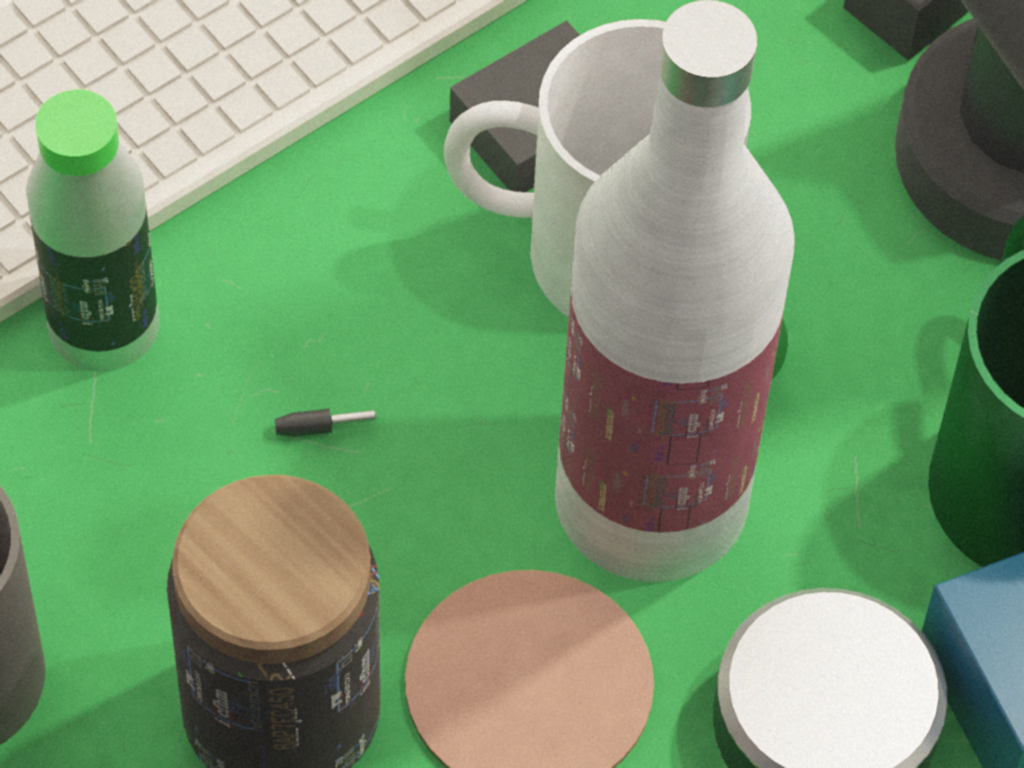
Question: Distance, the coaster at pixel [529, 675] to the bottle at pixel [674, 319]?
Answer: Roughly 0.20 m in a straight line.

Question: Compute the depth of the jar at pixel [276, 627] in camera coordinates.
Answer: The depth is 1.21 m.

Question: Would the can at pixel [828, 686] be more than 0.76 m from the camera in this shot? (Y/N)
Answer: Y.

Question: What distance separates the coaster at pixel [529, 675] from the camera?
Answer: It's roughly 1.34 m from the lens.

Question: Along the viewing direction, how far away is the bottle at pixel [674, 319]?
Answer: 1.20 m or so.

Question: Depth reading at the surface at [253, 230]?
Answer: Its depth is about 1.44 m.

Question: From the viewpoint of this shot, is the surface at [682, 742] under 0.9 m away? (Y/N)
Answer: N.

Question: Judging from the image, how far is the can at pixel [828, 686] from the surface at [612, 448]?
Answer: Approximately 0.12 m.

